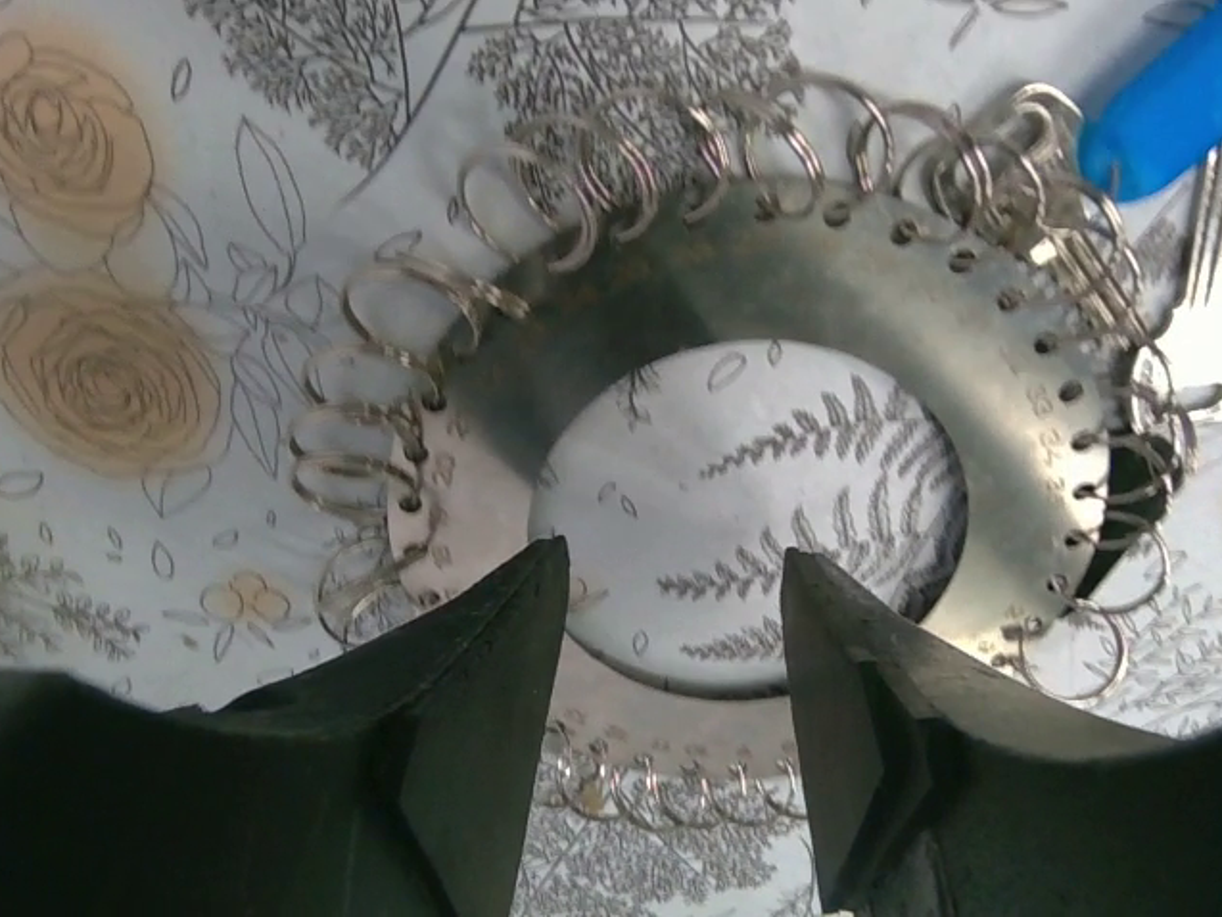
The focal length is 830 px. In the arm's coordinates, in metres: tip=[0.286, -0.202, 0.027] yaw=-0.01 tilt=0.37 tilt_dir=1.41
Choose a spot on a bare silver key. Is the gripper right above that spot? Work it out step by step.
Bare silver key: at (1205, 340)
Spot straight below the gripper: (665, 515)
Gap right in the picture ≈ 0.100 m
Gap up in the picture ≈ 0.035 m
Picture right, in the arm's axes = (cos(yaw), sin(yaw)) = (cos(-0.01), sin(-0.01)) = (1.000, -0.010)
Picture up, in the arm's axes = (-sin(yaw), cos(yaw)) = (0.010, 1.000)
Move = gap right * picture right + gap up * picture up = 0.100 * (1.000, -0.010) + 0.035 * (0.010, 1.000) = (0.100, 0.034) m
Target = tip + move = (0.286, -0.202) + (0.100, 0.034) = (0.386, -0.168) m
Length of the move = sqrt(0.100^2 + 0.034^2) = 0.106 m
Lined up (within 0.02 m)? 0.106 >= 0.02, so no
